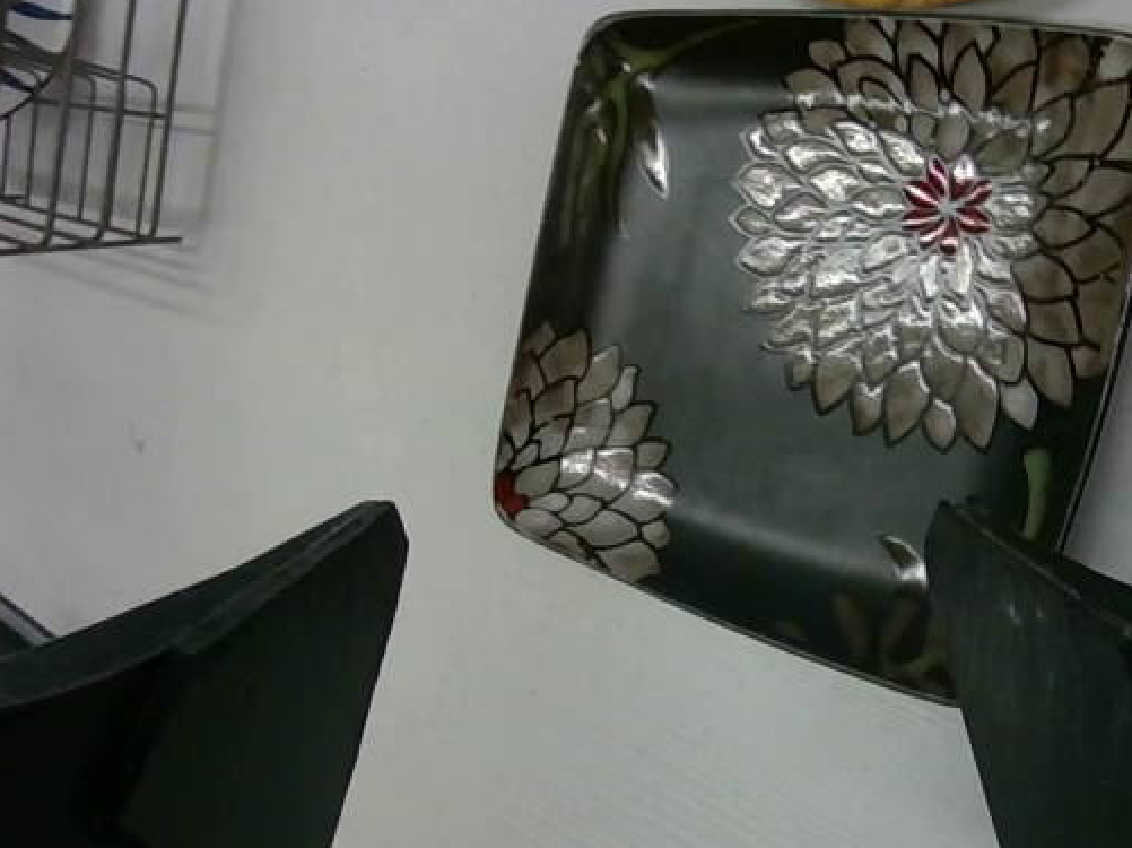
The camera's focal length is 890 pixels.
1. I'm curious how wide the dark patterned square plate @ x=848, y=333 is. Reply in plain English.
Maybe 190 mm.
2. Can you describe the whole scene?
A dark, squarish plate decorated with pale flowers with red centres sits on a white surface. Part of a wire rack shows at the upper left, and a bit of a yellowish-brown object peeks in at the top edge. Two black gripper jaws reach in from the lower corners.
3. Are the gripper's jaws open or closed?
The gripper's jaws are open, with a wide gap between them.
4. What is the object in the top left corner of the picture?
It is a metal wire rack, only partly in view.
